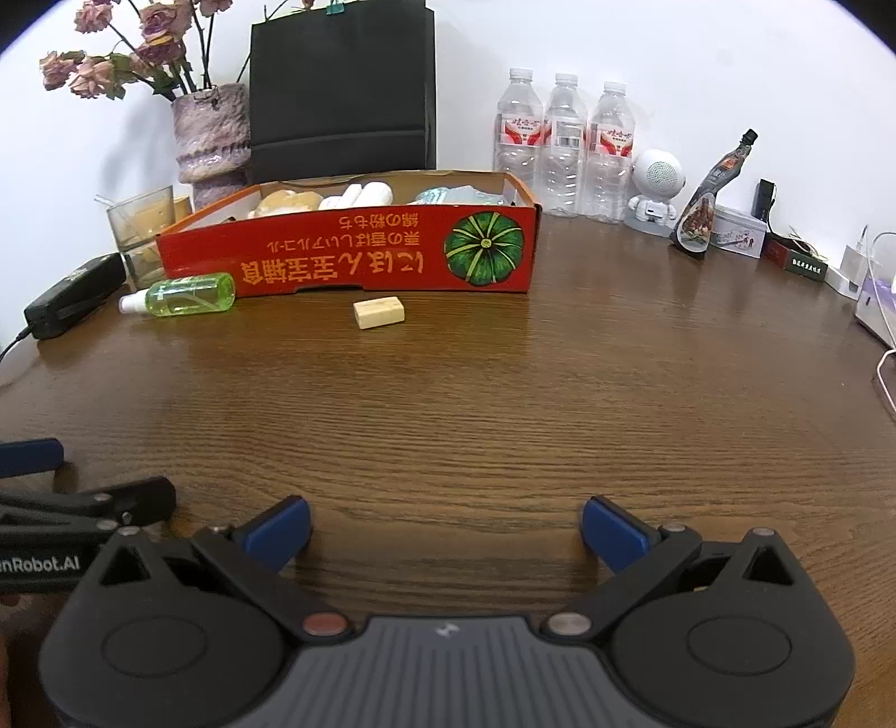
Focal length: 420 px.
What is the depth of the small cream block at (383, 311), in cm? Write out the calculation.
Physical span ≈ 3.3 cm
Opposite edges: (354, 317), (403, 308)
Apparent span = √((403 - 354)² + (317 - 308)²) = 50 px
Depth = focal length × physical span / apparent span = 420 × 3.3 / 50 = 27.7 cm
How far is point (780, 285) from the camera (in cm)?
41.7
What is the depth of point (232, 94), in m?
0.422
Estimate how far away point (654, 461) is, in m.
0.178
